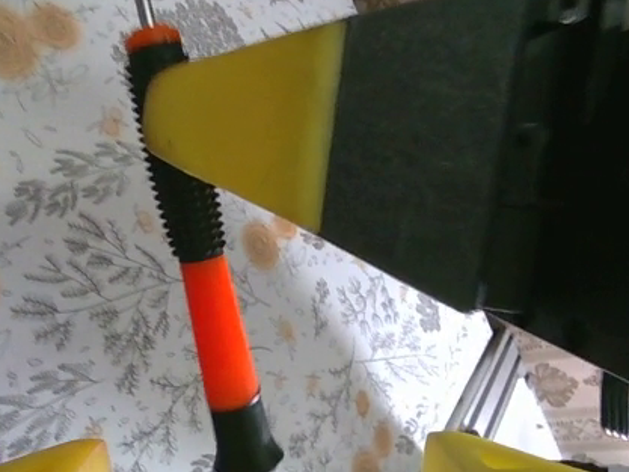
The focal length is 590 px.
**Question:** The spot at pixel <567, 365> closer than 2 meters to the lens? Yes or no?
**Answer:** yes

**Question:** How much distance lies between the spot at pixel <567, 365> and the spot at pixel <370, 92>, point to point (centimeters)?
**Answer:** 77.7 centimeters

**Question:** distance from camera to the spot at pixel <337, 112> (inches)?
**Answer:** 3.8 inches

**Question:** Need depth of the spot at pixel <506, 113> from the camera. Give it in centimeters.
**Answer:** 10.1 centimeters

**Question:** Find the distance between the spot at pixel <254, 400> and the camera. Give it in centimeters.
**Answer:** 12.0 centimeters

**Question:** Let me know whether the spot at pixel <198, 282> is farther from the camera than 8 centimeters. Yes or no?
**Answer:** yes

